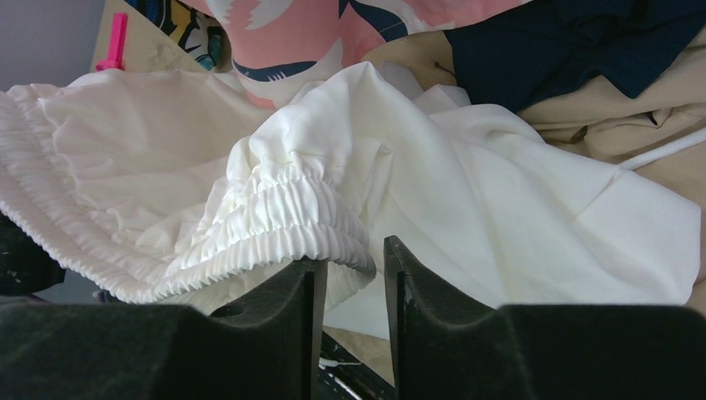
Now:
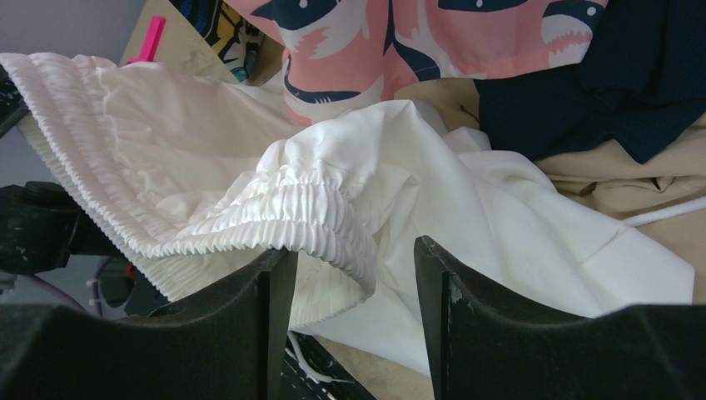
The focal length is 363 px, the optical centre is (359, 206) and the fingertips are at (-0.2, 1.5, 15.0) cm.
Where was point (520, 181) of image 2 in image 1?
[503, 135]
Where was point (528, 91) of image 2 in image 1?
[501, 34]
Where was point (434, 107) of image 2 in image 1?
[407, 69]
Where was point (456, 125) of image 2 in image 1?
[431, 84]
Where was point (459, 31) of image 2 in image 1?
out of view
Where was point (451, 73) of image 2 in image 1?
[418, 28]
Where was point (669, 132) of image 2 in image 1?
[662, 58]
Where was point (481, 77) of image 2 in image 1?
[450, 27]
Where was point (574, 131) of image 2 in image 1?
[556, 72]
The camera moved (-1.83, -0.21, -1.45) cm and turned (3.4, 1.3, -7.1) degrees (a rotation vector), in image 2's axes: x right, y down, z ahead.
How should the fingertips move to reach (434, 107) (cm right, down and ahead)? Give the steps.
Match in image 1: (407, 69)
Lens distortion: small
Corrected for the turn = (407, 69) rotated by (-3.4, -1.3, 7.1) degrees = (413, 100)
Parallax in x = 413 - 434 = -21 px
Pixels from centre = 413 - 359 = 54 px
Depth = (focal length * move right - pixels from centre * move ahead) / parallax = (363 * (-1.83) - 54 * (-1.45)) / (-21) = (-664.29 - (-78.3)) / (-21) = -585.99 / (-21) = 27.9 cm
Right of the camera = (x - centre x) * depth / focal length = (434 - 359) * 27.9 / 363 = 5.8 cm
Down from the camera = (y - centre y) * depth / focal length = (107 - 206) * 27.9 / 363 = -7.6 cm
Offset = (right, down, depth) - fingertips = (5.8, -7.6, 27.9) - (-0.2, 1.5, 15.0) = (6.0, -9.1, 12.9) cm
Between the fingers? no
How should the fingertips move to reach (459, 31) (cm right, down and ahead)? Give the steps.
Match in image 1: out of view, so can't triangulate
Depth: about 22.8 cm
Right of the camera = (x - centre x) * depth / focal length = (459 - 359) * 22.8 / 363 = 6.3 cm
Down from the camera = (y - centre y) * depth / focal length = (31 - 206) * 22.8 / 363 = -11.0 cm
Offset = (right, down, depth) - fingertips = (6.3, -11.0, 22.8) - (-0.2, 1.5, 15.0) = (6.5, -12.5, 7.8) cm
Between the fingers? no
